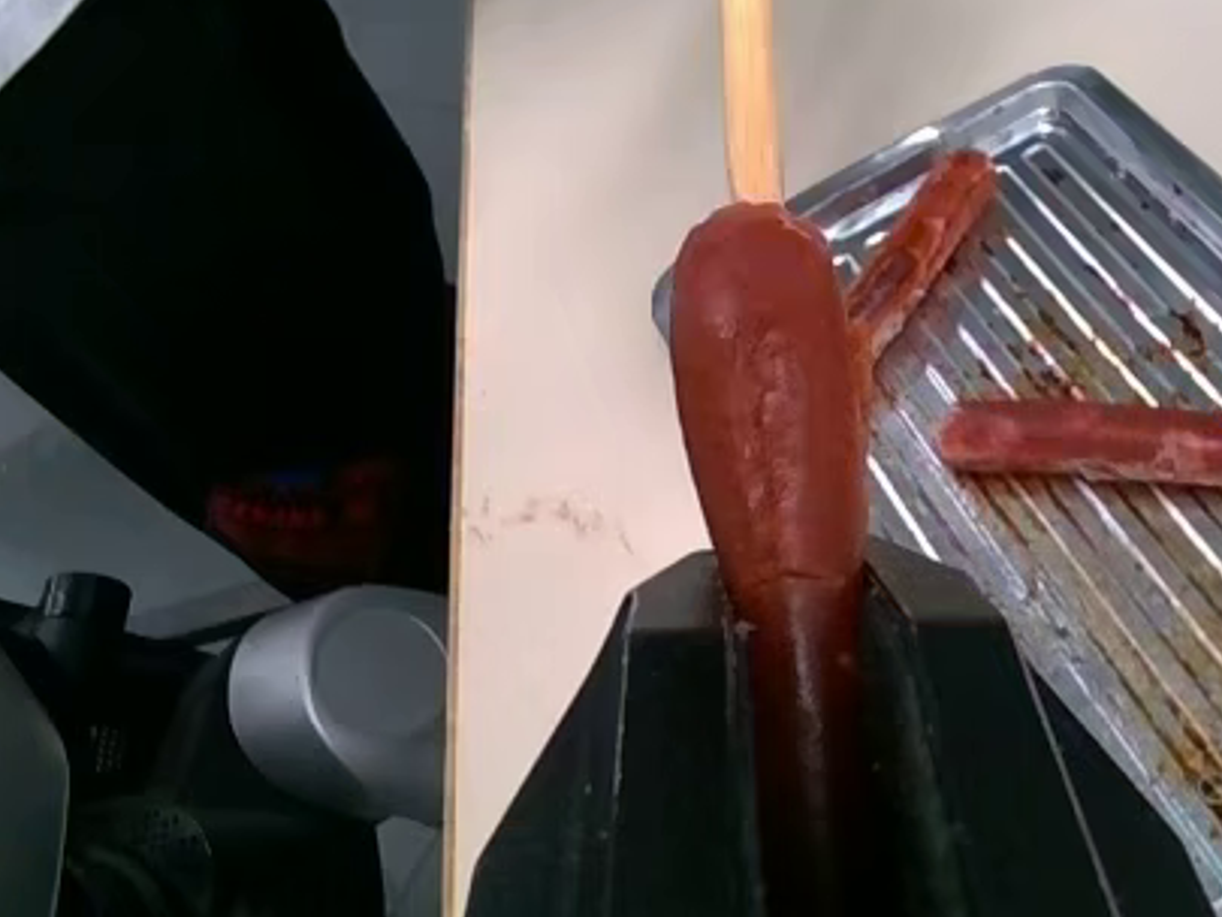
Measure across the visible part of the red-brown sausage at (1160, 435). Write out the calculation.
Physical size ~ 1.5 cm
Edges: (1157, 481), (1163, 409)
Size in pixels = sqrt((1163 - 1157)**2 + (481 - 409)**2) = 72 px
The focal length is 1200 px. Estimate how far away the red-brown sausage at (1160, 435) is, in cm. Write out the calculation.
Distance = focal length * physical size / size in pixels = 1200 * 1.5 / 72 = 25.0 cm
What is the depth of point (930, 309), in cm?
29.8
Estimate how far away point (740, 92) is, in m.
0.117
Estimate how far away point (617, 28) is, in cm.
39.5
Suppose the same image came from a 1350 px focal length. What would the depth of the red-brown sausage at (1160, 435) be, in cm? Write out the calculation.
Distance = focal length * physical size / size in pixels = 1350 * 1.5 / 72 = 28.1 cm
